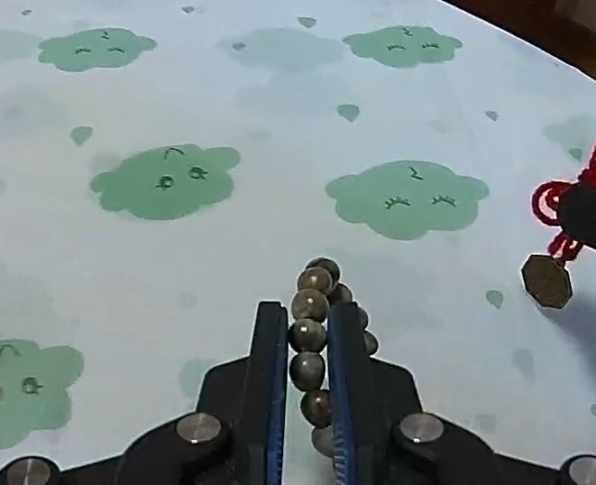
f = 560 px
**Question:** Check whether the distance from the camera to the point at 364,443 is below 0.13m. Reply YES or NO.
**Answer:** YES

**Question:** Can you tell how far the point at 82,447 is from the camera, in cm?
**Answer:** about 16.2cm

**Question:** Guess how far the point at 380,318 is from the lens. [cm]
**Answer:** about 20.2cm

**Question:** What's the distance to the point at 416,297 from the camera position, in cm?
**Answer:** about 20.8cm

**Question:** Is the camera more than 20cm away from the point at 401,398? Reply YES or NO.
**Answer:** NO

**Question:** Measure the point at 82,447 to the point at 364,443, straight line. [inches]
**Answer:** about 4.6in

